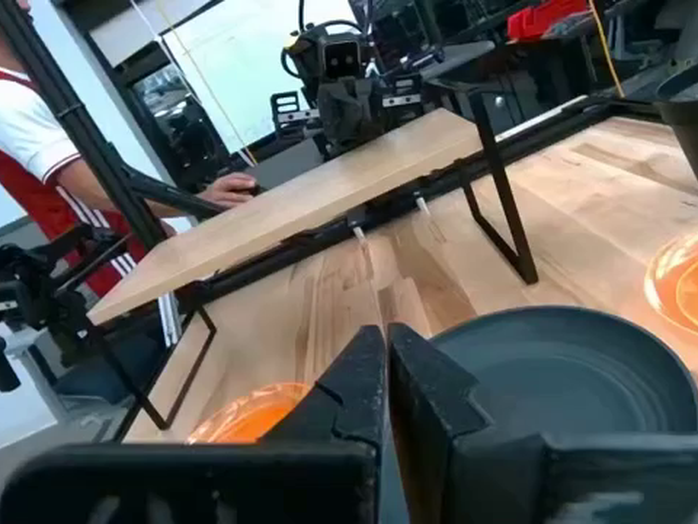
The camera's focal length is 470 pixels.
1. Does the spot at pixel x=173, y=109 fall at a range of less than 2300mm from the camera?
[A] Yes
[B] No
B
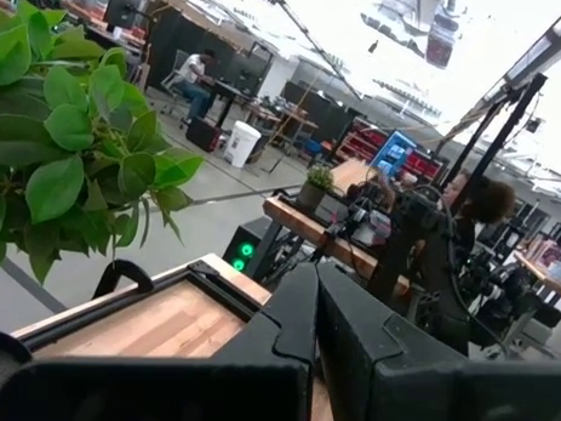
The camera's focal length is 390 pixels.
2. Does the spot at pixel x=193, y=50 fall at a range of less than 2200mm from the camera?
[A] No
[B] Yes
A
